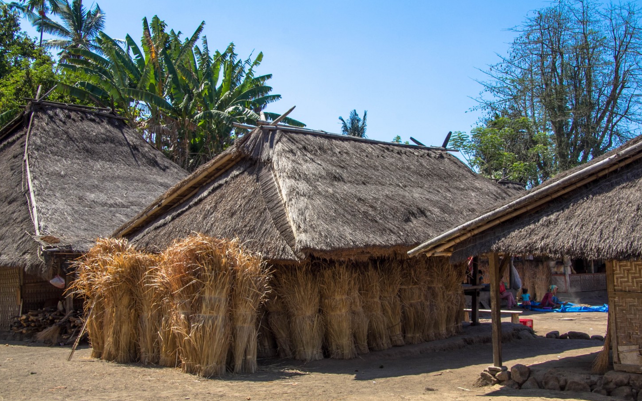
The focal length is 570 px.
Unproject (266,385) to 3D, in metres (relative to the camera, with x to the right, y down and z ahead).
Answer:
(-0.62, 2.11, 6.42)

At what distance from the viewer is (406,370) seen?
7553 millimetres

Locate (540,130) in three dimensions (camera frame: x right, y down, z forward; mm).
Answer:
(8586, -2753, 22211)

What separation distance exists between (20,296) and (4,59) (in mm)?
15898

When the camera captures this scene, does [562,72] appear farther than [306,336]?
Yes

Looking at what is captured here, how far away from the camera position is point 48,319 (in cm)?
1067

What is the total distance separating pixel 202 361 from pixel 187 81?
1395 centimetres

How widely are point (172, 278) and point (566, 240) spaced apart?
4479 millimetres

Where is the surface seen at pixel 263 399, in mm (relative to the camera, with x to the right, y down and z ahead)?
(-593, 2035, 5775)

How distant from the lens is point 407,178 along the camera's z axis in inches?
439

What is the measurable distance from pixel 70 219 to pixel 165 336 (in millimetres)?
4742

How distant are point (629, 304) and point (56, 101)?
67.3 ft

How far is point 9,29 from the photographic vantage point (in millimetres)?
24364

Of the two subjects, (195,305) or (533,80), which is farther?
(533,80)

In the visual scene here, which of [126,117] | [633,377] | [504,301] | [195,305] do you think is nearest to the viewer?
[633,377]

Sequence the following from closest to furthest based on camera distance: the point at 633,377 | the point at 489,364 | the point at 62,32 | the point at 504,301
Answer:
the point at 633,377 → the point at 489,364 → the point at 504,301 → the point at 62,32

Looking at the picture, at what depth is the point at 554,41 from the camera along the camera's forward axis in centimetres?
2136

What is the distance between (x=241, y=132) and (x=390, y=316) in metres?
13.5

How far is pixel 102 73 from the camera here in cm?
1871

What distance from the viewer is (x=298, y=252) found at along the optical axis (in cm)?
732

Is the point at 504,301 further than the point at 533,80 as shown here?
No

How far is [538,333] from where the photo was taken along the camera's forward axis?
11.5 metres

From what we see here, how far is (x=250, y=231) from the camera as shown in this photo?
8.17m
